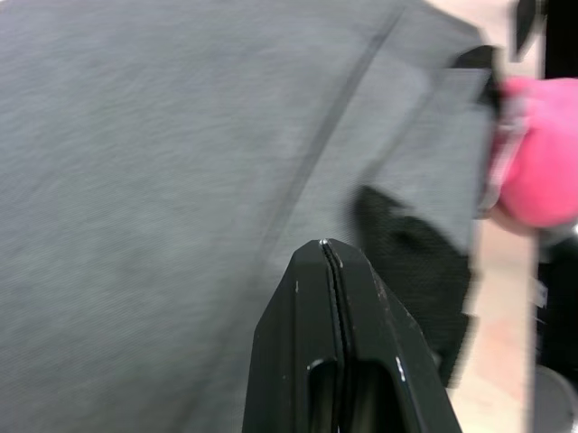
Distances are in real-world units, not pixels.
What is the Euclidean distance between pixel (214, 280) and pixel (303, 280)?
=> 0.051 metres.
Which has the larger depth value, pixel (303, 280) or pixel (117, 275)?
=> Pixel (117, 275).
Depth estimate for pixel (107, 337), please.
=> 0.100 metres.
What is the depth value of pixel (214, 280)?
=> 0.113 metres.
